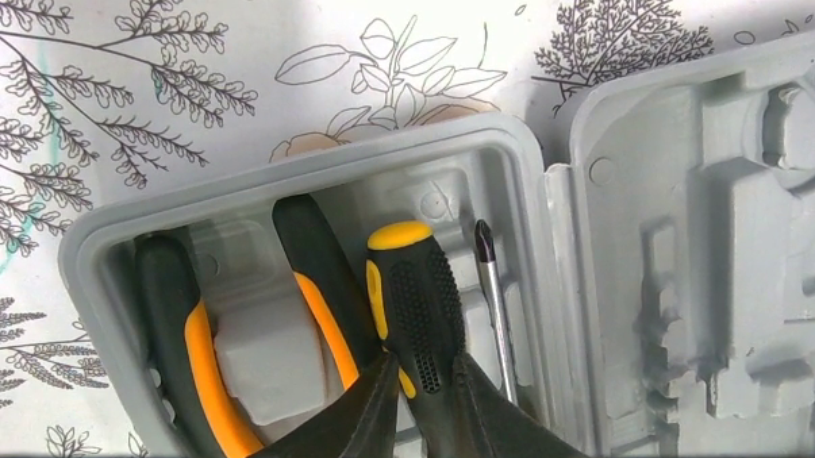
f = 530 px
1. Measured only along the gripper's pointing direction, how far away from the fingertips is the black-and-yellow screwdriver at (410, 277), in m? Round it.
That'd be 0.01 meters.
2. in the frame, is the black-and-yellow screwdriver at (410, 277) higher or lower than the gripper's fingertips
The black-and-yellow screwdriver at (410, 277) is higher in the frame.
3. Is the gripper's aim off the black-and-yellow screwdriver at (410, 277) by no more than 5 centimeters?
Yep
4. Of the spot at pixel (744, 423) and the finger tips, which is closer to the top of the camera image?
The finger tips are nearer the top of the camera image than the spot at pixel (744, 423).
